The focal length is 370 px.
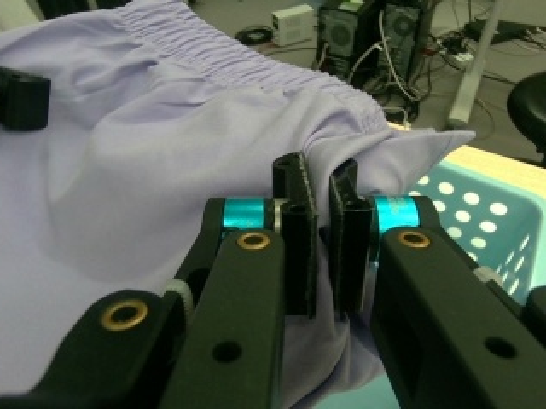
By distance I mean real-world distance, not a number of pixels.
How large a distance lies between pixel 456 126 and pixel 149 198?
1.453 m

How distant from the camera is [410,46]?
149.7 centimetres

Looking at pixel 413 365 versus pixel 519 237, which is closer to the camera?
pixel 413 365

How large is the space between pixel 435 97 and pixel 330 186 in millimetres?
1684

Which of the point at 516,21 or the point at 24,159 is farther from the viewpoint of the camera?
the point at 516,21

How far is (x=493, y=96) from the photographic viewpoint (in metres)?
1.525

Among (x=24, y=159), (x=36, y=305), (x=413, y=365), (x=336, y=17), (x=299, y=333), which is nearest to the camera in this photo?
(x=413, y=365)

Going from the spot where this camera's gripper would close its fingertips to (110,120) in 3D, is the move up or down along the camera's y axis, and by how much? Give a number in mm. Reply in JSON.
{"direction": "up", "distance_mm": 42}

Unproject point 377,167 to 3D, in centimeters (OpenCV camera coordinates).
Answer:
(3.1, -1.1, 10.8)

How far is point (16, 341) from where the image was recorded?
0.387 feet

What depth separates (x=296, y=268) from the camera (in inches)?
3.37

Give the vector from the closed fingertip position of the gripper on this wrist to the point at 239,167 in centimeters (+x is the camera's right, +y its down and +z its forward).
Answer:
(-2.2, -1.8, 0.9)

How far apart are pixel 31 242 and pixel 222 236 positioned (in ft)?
0.313

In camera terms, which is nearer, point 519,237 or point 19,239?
point 19,239

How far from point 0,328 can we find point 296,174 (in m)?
0.109

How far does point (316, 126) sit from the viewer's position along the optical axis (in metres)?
0.118

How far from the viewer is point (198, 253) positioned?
7.7 cm

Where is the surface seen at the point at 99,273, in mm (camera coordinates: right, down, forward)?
(-60, 24, 130)

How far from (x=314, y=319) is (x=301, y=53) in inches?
76.04

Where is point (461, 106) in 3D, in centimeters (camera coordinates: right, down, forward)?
(72.1, -37.5, 139.5)

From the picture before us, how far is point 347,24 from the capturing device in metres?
1.358

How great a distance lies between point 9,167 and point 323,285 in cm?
14.2

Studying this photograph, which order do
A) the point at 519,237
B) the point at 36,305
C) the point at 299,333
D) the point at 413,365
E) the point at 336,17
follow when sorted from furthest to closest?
the point at 336,17 → the point at 519,237 → the point at 36,305 → the point at 299,333 → the point at 413,365

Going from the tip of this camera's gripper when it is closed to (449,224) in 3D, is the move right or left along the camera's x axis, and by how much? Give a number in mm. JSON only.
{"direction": "right", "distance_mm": 101}

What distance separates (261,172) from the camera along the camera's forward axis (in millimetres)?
118

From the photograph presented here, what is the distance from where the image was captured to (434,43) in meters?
1.813

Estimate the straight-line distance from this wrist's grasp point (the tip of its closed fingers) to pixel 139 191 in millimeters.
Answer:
62
